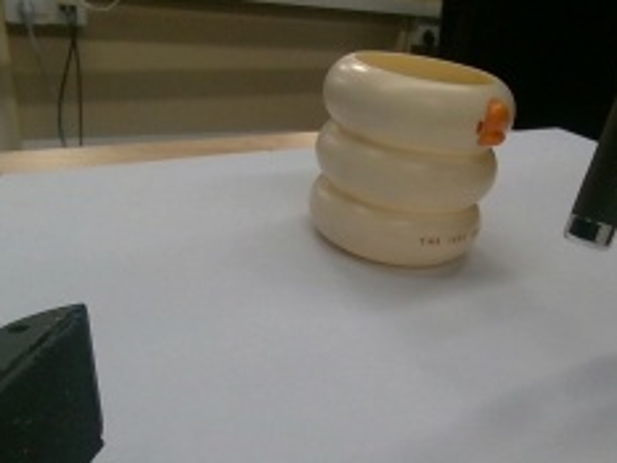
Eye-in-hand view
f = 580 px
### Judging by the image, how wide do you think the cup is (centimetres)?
9.7 centimeters

